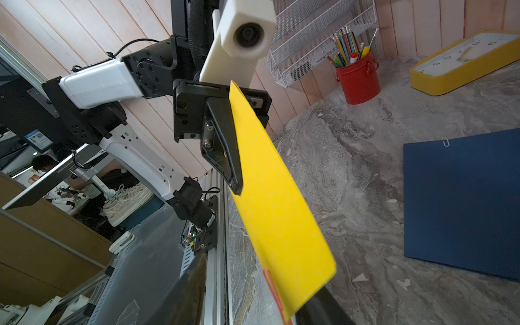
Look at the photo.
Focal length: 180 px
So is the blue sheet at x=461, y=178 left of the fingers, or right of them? With respect to the fingers, the blue sheet at x=461, y=178 is located on the right.
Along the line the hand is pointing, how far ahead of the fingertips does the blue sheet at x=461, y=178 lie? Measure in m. The fingertips would draw even with the blue sheet at x=461, y=178 after a forward move of 0.172 m.
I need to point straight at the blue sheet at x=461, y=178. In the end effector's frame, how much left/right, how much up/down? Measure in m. Aligning the claw with the blue sheet at x=461, y=178 in the gripper frame takes 0.316 m to the right and 0.057 m down.
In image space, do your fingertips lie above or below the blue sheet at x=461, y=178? In the image, the fingertips are below the blue sheet at x=461, y=178.
